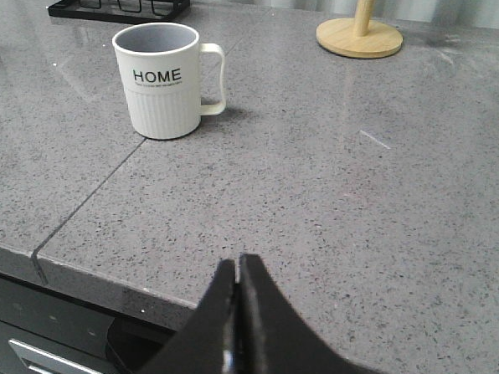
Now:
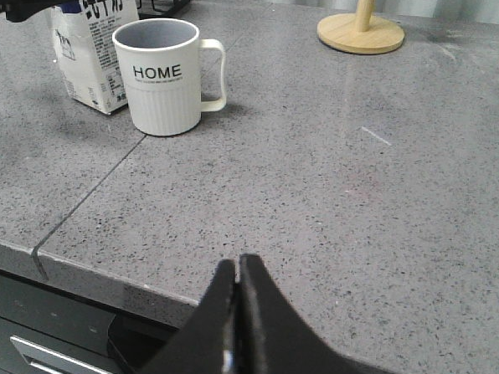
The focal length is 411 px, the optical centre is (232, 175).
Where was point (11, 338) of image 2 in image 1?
[9, 341]
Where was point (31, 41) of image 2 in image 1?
[31, 44]
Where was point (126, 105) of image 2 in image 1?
[125, 108]
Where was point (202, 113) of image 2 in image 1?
[201, 116]
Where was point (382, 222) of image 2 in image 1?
[380, 225]
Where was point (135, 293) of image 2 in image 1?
[134, 296]
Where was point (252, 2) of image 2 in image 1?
[251, 6]
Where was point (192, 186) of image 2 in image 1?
[191, 189]
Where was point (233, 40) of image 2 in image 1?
[232, 44]
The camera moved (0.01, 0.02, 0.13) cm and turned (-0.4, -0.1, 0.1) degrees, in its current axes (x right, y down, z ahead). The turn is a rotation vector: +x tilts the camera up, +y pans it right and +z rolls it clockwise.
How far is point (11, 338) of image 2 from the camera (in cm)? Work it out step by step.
Match in image 1: (9, 341)
Lens distortion: small
Corrected for the turn = (9, 341) rotated by (0.4, 0.1, -0.1) degrees = (11, 338)
Parallax in x = 11 - 11 = 0 px, too small to triangulate
Depth: about 50.8 cm
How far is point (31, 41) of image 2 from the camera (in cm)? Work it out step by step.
Match in image 1: (31, 44)
Lens distortion: small
Corrected for the turn = (31, 44) rotated by (0.4, 0.1, -0.1) degrees = (31, 41)
Parallax in x = 31 - 31 = 0 px, too small to triangulate
Depth: about 63.9 cm
